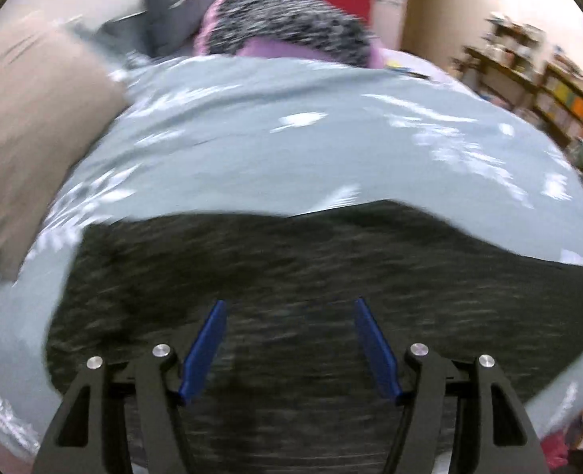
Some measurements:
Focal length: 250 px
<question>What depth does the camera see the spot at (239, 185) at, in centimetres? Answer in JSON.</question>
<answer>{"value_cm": 25.4}</answer>
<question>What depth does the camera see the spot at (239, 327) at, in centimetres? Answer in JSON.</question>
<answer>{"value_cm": 14.4}</answer>
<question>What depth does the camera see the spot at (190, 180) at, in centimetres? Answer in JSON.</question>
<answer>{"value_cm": 25.4}</answer>
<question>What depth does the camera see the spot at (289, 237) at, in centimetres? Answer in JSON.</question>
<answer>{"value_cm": 18.4}</answer>
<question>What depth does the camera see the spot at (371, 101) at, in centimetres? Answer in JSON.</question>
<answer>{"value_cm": 43.6}</answer>
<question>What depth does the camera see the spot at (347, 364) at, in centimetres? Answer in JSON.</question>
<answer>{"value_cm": 14.0}</answer>
